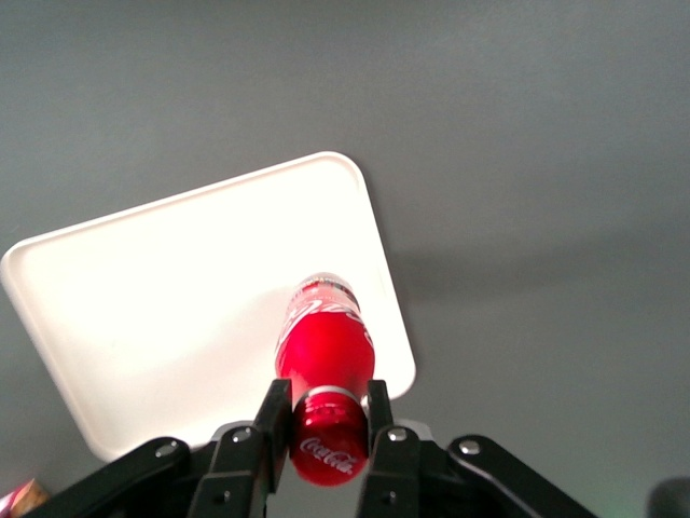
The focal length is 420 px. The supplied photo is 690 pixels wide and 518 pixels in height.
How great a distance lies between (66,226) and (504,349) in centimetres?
47.7

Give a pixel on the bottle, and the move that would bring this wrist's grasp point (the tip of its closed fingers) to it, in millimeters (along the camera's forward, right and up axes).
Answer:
[321, 351], offset (23, -2, 14)

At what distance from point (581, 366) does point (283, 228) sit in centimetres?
36.3

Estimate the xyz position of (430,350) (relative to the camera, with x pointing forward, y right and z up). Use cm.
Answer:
(45.7, 8.9, -10.0)

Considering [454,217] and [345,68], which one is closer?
[345,68]

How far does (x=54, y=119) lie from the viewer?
388 millimetres

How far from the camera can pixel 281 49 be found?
377mm

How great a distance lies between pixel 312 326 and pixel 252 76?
0.28 meters

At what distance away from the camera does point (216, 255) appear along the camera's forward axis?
1.374 feet

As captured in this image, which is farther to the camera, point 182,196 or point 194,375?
point 194,375

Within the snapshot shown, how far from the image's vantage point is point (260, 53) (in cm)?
37.8

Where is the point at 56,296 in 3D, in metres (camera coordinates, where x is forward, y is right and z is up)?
(0.410, -0.292, -0.036)

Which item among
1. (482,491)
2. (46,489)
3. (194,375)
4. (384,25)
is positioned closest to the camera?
(482,491)

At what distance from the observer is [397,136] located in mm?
398

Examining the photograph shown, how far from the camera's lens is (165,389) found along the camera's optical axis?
0.44 metres

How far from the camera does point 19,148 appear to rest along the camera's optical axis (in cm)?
39.4

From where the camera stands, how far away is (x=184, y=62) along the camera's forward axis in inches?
14.91

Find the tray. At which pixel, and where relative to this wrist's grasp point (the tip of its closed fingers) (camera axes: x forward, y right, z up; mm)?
(162, 313), offset (267, -182, -2)

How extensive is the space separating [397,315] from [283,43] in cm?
28.7
